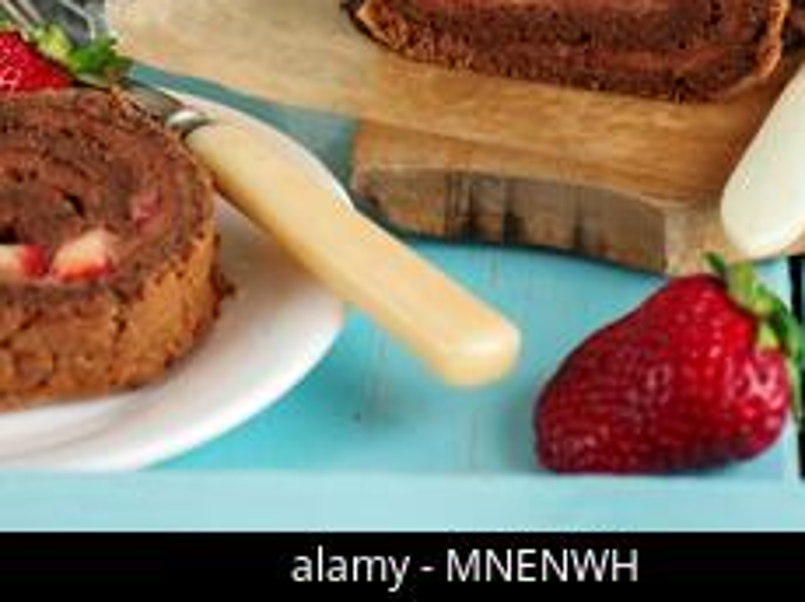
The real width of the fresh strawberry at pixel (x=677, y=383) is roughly 0.033 m.
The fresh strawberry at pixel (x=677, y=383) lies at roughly 0.857 m from the camera.
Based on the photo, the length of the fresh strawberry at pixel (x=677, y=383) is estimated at 0.054 m.
